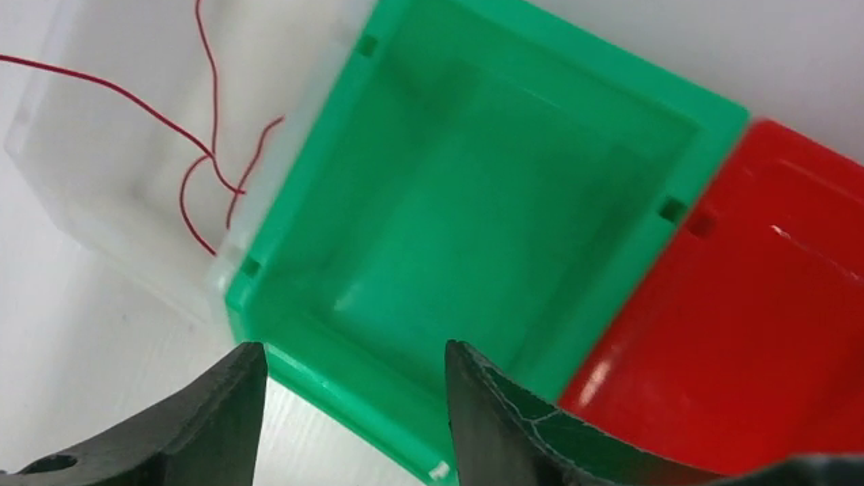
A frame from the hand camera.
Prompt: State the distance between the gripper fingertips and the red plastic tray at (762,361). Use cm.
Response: approximately 20cm

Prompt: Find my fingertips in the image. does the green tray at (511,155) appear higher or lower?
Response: higher

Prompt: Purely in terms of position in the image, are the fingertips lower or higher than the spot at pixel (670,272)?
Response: lower

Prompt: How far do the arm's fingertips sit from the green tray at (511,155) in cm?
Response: approximately 15cm

